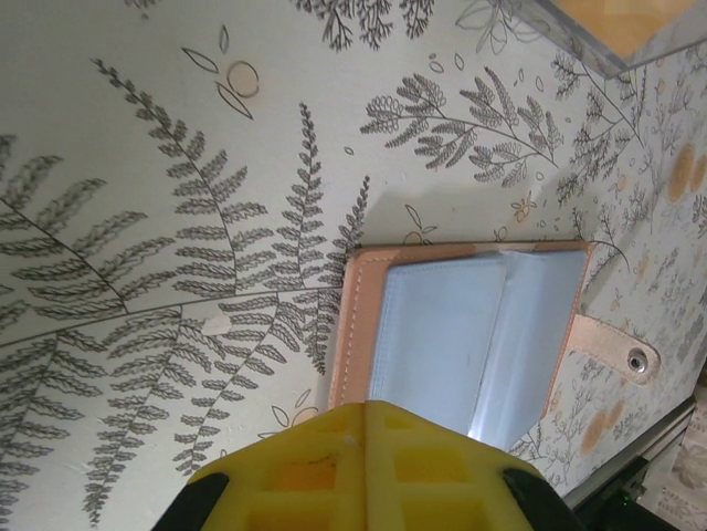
Let me check the distance from the surface at (621, 264) to the surface at (599, 295). Spell it out.
Three centimetres.

need distance the surface at (446, 281) to the surface at (295, 392)
Spell it out.
Six centimetres.

The surface at (341, 153) or the surface at (621, 264), which one's closer?
The surface at (341, 153).

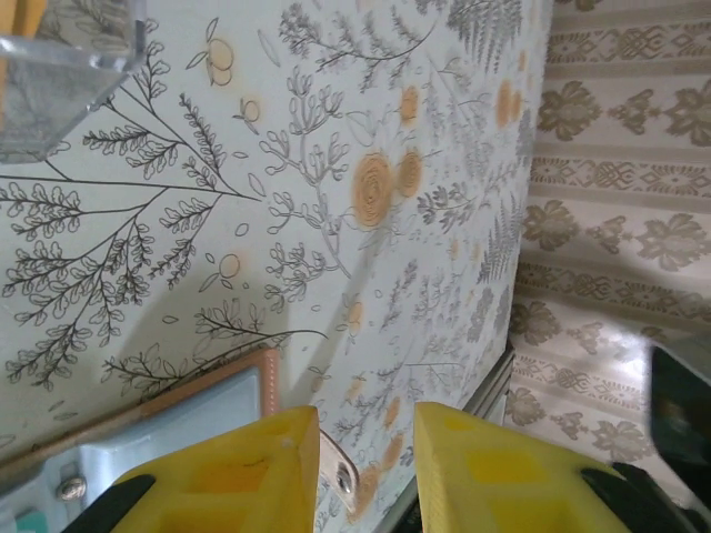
Let me check the distance from the surface at (163, 347) to the surface at (156, 66). Spell it out.
Eight centimetres.

need distance the surface at (253, 314) to the surface at (91, 62)
Spell it out.
Twelve centimetres.

The surface at (253, 314) or the surface at (199, 232), which one's closer?
The surface at (199, 232).

